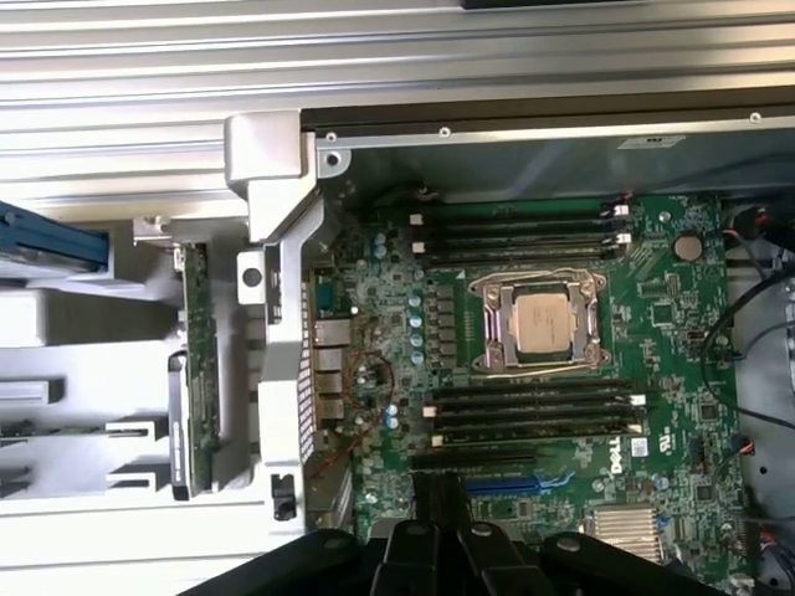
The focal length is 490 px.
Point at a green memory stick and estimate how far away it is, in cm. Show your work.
Location: (199, 335)
Endpoints: (198, 243), (204, 489)
Size in the image = √((204 − 198)² + (489 − 243)²) = 246 px
Real size ≈ 16.3 cm
Distance from the camera = focal length × real size ÷ size in the image = 490 × 16.3 ÷ 246 = 32.5 cm
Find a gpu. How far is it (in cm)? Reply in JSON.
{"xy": [181, 430], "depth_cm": 29.5}
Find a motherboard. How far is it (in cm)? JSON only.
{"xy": [559, 409], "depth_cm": 35.3}
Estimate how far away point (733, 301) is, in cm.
36.4
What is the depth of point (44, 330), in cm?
23.4
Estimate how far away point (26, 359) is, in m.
0.374
